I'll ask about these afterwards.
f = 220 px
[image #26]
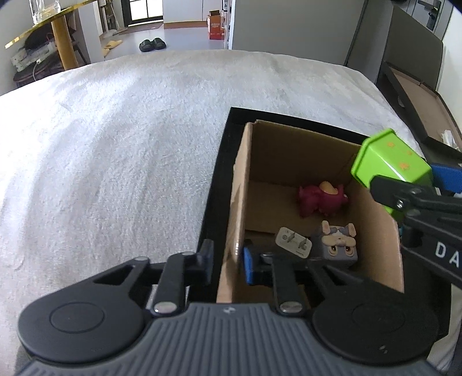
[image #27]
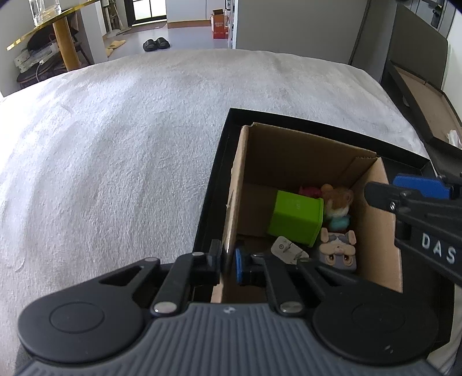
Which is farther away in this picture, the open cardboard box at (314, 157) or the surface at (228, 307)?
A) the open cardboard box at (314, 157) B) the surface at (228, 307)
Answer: A) the open cardboard box at (314, 157)
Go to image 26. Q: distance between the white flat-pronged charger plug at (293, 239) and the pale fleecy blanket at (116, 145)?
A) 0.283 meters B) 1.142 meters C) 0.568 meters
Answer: A) 0.283 meters
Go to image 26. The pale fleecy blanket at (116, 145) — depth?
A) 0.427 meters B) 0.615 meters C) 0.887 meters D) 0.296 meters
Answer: D) 0.296 meters
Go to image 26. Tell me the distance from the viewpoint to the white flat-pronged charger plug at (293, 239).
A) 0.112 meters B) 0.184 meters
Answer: B) 0.184 meters
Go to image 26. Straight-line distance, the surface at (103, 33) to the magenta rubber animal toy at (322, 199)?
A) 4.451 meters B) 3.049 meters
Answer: B) 3.049 meters
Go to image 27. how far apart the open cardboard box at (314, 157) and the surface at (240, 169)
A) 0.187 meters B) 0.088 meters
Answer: B) 0.088 meters
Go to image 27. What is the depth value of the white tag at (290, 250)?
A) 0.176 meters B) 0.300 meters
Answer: A) 0.176 meters
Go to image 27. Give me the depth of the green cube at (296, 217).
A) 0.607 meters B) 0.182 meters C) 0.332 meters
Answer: B) 0.182 meters
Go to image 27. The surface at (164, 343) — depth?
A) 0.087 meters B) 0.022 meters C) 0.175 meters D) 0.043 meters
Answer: D) 0.043 meters
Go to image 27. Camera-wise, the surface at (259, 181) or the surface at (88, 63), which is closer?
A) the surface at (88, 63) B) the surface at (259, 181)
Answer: B) the surface at (259, 181)
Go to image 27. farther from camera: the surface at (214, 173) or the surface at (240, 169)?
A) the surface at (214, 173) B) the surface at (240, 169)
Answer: A) the surface at (214, 173)
